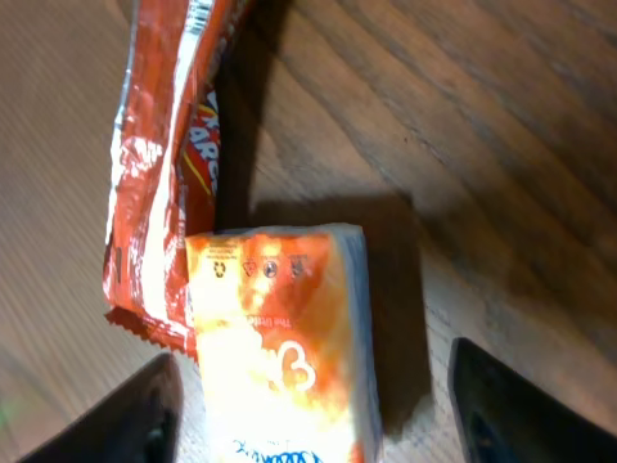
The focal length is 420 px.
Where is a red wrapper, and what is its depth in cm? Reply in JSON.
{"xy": [166, 147], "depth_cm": 12.6}
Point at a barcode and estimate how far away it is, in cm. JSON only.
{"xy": [197, 27], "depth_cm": 11.6}
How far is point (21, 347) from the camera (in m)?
0.23
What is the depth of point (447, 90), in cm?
11.3
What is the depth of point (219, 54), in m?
0.12
